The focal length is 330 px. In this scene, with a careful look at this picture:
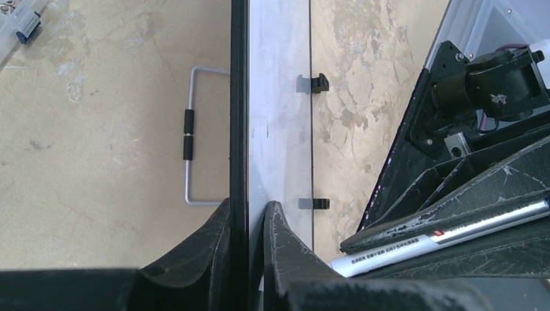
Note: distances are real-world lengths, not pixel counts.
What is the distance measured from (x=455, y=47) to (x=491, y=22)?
0.134m

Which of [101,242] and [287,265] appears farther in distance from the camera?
[101,242]

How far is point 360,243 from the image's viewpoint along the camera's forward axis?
14.6 cm

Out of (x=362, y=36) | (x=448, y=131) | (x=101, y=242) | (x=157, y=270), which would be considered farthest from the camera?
(x=448, y=131)

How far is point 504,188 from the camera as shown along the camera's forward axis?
12.7 centimetres

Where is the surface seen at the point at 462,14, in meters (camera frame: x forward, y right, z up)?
(0.581, 0.335, 0.253)

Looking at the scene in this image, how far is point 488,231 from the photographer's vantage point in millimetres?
129

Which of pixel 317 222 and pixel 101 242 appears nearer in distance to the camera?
pixel 101 242

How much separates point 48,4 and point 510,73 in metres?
0.514

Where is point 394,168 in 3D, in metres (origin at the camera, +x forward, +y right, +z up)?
(0.479, 0.175, -0.018)

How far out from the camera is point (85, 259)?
0.994 feet

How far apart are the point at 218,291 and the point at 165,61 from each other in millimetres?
315

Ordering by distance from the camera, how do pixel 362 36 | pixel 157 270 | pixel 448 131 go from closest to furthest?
pixel 157 270
pixel 362 36
pixel 448 131

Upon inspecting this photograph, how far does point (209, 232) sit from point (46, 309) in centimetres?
7.1

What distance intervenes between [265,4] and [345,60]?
0.346 m

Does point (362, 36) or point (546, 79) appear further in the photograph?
point (362, 36)

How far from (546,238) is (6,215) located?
0.372 m

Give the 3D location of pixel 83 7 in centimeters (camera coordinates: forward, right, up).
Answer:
(31.9, -19.3, 14.8)

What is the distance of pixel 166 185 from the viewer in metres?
0.341

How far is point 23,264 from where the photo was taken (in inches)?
11.10

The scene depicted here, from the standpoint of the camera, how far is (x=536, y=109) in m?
0.403

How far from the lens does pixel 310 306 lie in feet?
0.108

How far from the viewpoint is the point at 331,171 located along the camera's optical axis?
17.09 inches
